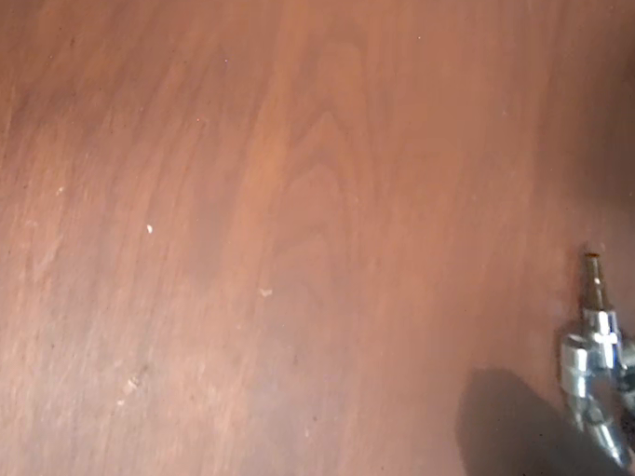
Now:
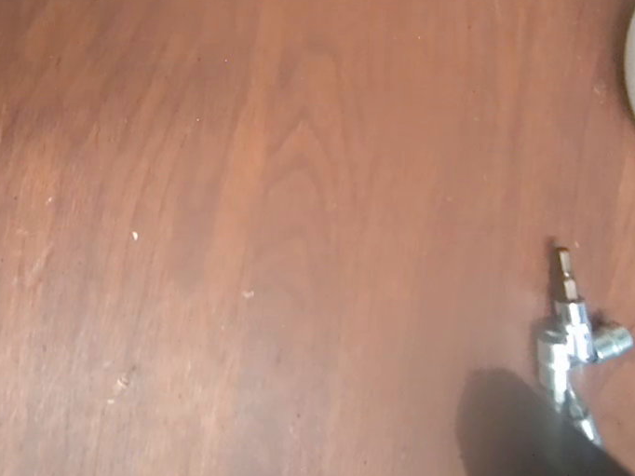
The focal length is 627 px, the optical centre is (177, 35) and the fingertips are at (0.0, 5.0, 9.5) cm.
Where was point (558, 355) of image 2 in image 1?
[581, 360]
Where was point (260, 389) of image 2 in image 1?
[275, 392]
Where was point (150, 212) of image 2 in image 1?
[165, 205]
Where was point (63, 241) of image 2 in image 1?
[74, 234]
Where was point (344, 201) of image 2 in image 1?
[366, 198]
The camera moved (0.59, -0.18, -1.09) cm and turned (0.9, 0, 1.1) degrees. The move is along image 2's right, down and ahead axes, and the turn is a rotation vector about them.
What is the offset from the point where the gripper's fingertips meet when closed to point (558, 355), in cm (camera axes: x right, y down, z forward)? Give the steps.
Match in image 1: (581, 360)
Lens distortion: small
Without the rotation = (581, 360) rotated by (-0.9, 0, -1.1) degrees = (591, 365)
Parallax in x = 591 - 558 = 33 px
Pixels from centre = 591 - 177 = 414 px
Depth = (focal length × move right - pixels from centre × move ahead) / parallax = (627 × 0.59 - 414 × (-1.09)) / 33 = (369.93 - (-451.26)) / 33 = 821.19 / 33 = 24.9 cm
Right of the camera ≈ 15.2 cm
Down from the camera ≈ 11.9 cm
Offset = (right, down, depth) - fingertips = (15.2, 11.9, 24.9) - (0.0, 5.0, 9.5) = (15.2, 6.9, 15.4) cm
Between the fingers? no
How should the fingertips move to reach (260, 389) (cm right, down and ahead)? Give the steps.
Match in image 1: (275, 392)
Lens distortion: small
Without the rotation = (275, 392) rotated by (-0.9, 0, -1.1) degrees = (283, 403)
Parallax in x = 283 - 260 = 23 px
Pixels from centre = 283 - 177 = 106 px
Depth = (focal length × move right - pixels from centre × move ahead) / parallax = (627 × 0.59 - 106 × (-1.09)) / 23 = (369.93 - (-115.54)) / 23 = 485.47 / 23 = 21.1 cm
Right of the camera ≈ 2.8 cm
Down from the camera ≈ 11.1 cm
Offset = (right, down, depth) - fingertips = (2.8, 11.1, 21.1) - (0.0, 5.0, 9.5) = (2.8, 6.1, 11.6) cm
Between the fingers? no
